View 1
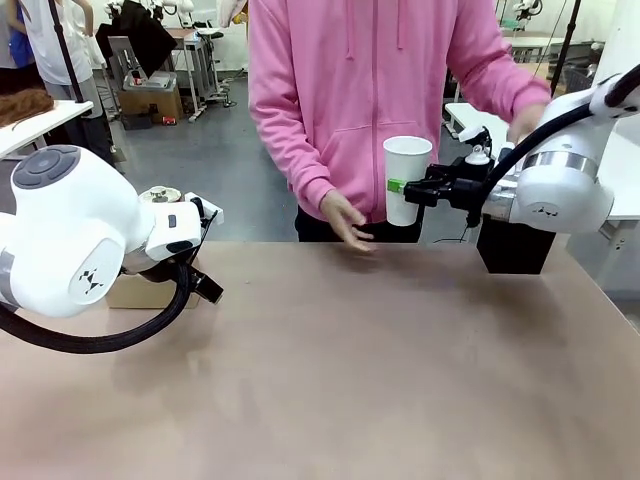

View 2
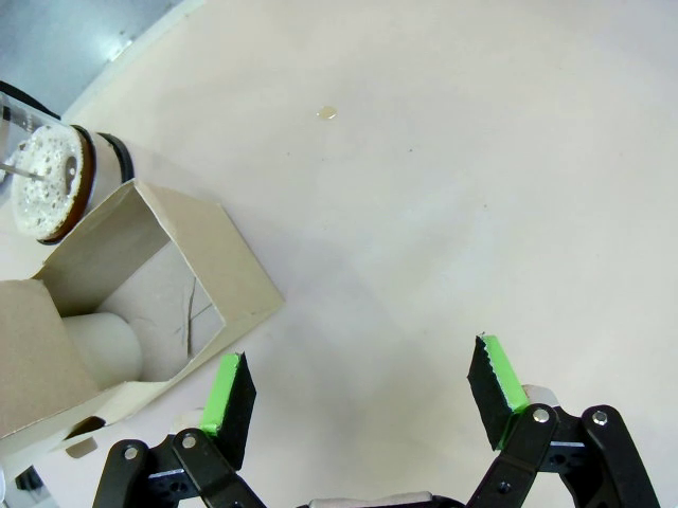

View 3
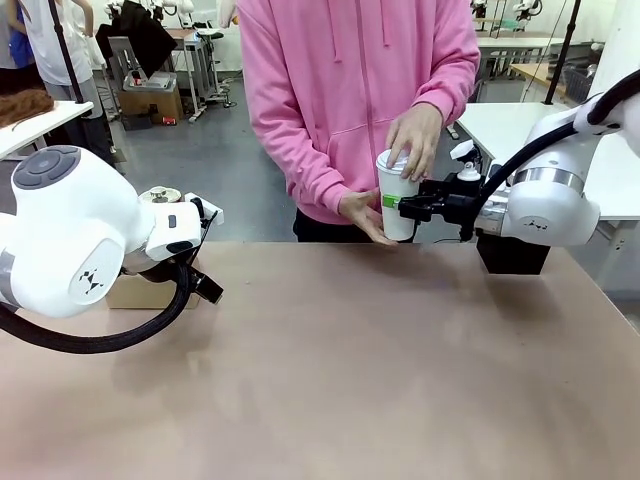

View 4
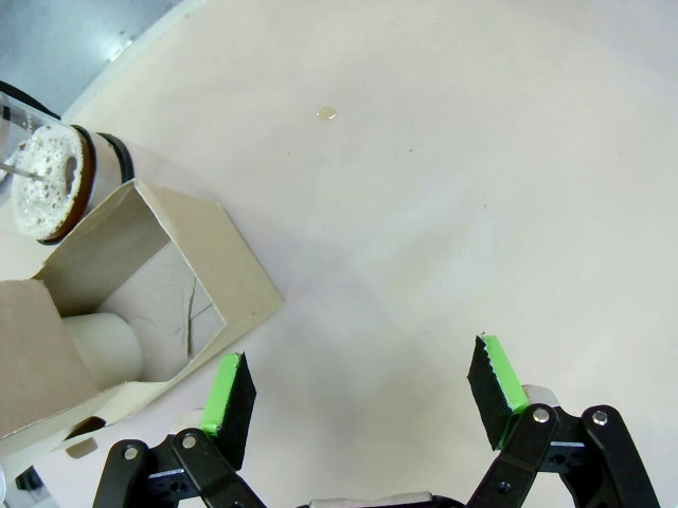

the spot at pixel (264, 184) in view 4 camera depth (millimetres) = 252
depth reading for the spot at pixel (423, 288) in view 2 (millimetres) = 233
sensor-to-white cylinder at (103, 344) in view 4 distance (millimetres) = 217
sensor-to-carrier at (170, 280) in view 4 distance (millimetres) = 260
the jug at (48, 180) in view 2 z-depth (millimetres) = 189
